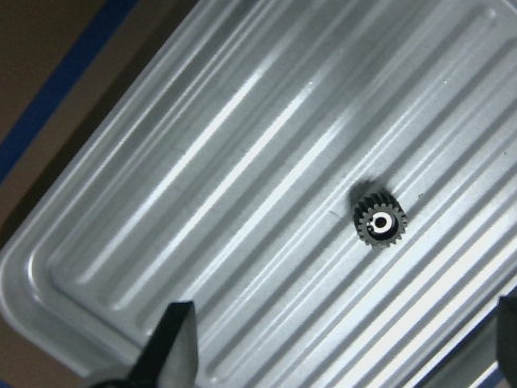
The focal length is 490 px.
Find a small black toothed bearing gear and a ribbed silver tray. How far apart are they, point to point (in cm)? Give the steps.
Small black toothed bearing gear: at (380, 214), depth ≈ 20.8 cm
Ribbed silver tray: at (393, 38), depth ≈ 20.2 cm
Gap in the image plane ≈ 7.3 cm
Depth gap = 20.8 - 20.2 = 0.6 cm
Straight-line distance = √(gap in the image plane² + depth gap²) = √(7.3² + 0.6²) = 7.3 cm
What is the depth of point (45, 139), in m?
0.21
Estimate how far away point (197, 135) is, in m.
0.21
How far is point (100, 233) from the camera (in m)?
0.22
